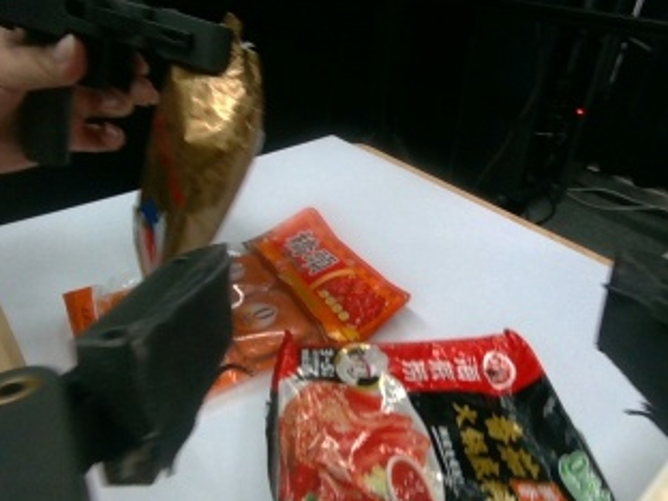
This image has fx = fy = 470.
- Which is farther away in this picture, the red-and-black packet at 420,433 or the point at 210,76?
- The red-and-black packet at 420,433
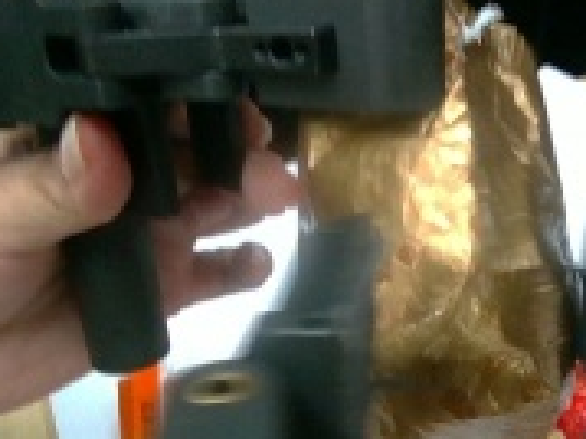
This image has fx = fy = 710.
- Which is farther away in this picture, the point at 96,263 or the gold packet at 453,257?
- The point at 96,263
